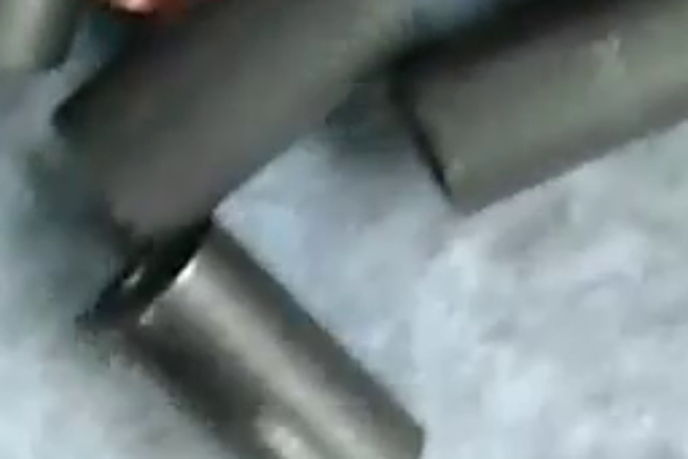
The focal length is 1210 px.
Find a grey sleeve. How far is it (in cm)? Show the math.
Pixel: (275, 363)
Edges: (214, 432), (316, 320)
Span in pixels = sqrt((316 - 214)^2 + (432 - 320)^2) = 151 px
Real span ≈ 1.5 cm
Distance = focal length * real span / span in pixels = 1210 * 1.5 / 151 = 12.0 cm
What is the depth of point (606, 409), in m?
0.14
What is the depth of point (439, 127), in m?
0.11
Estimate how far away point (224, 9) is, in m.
0.11
